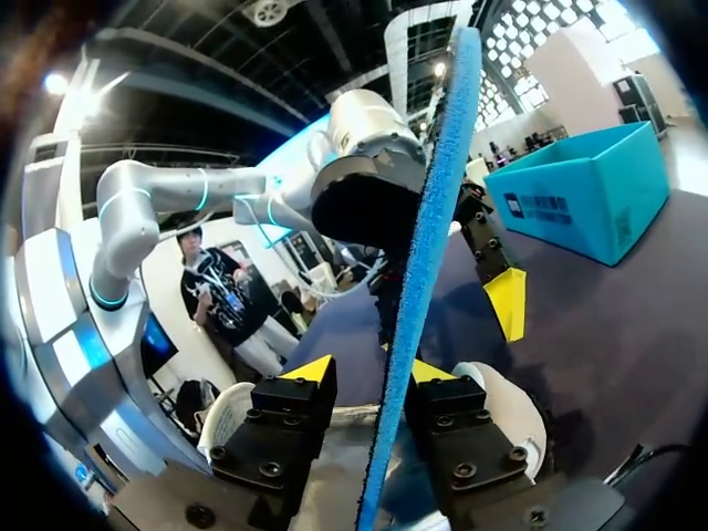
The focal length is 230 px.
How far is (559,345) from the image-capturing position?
16.8 centimetres

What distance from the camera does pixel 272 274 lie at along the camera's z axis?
340.6cm

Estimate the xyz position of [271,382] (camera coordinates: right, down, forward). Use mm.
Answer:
(-39, 44, 80)

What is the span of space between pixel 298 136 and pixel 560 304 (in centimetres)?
183.8

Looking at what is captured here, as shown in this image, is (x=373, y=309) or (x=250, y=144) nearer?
(x=373, y=309)

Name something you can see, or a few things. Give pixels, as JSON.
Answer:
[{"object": "insole", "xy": [426, 220]}]

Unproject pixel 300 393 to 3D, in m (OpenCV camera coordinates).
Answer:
(-0.026, 0.045, 0.075)

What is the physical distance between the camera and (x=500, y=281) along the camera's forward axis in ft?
0.363

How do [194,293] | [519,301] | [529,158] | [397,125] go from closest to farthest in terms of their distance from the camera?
[519,301] → [397,125] → [529,158] → [194,293]

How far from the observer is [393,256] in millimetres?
203

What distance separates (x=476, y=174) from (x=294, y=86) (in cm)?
447.2

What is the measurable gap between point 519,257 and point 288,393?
0.427 metres

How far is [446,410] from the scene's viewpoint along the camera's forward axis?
0.229ft

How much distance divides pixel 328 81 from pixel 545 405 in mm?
6348

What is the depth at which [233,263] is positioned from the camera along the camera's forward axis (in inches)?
60.23

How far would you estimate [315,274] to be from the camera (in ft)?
14.016

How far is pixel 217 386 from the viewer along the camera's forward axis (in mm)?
2132

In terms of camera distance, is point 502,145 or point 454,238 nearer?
point 454,238
